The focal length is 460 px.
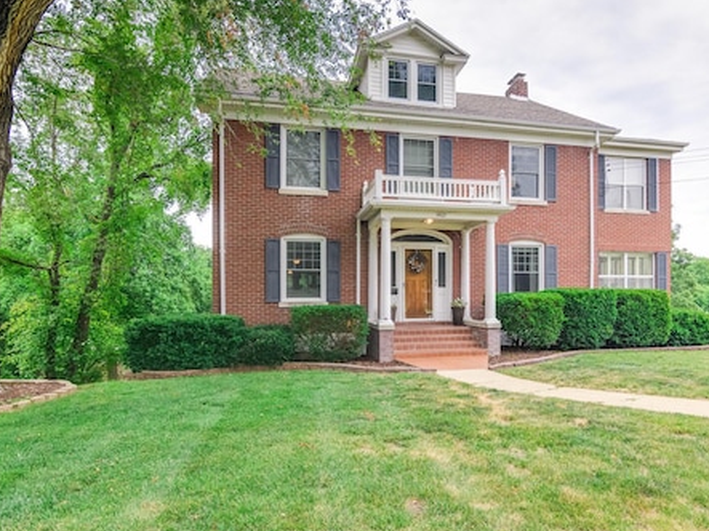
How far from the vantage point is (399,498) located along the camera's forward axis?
315 centimetres

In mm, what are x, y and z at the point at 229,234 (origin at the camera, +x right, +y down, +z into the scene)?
(-3079, -771, 12135)

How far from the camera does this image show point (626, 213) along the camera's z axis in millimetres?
13706

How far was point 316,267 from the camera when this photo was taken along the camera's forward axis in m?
12.5

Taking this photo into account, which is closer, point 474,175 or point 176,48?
point 176,48

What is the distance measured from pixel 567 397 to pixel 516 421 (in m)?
1.78

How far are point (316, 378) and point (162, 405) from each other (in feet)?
9.14

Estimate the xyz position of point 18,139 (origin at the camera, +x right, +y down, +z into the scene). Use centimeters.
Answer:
(-874, -328, 1345)

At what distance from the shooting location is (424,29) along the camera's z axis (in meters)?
13.1

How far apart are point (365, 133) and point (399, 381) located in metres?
7.40

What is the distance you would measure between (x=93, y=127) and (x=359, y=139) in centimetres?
777

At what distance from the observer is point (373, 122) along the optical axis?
12541mm

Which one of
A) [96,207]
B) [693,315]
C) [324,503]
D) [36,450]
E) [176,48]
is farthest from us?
[96,207]

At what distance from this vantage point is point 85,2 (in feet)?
30.1

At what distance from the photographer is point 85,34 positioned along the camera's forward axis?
919 cm

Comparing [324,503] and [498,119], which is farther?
[498,119]

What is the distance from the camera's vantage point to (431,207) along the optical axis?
10.9m

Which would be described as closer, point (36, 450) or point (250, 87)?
point (36, 450)

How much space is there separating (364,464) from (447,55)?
12.6 metres

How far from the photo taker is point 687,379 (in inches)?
277

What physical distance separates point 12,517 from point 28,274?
14.3m

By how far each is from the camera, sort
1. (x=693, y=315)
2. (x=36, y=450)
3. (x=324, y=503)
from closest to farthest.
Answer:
1. (x=324, y=503)
2. (x=36, y=450)
3. (x=693, y=315)

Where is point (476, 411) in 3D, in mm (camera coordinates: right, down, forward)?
(1542, 1841, 5525)
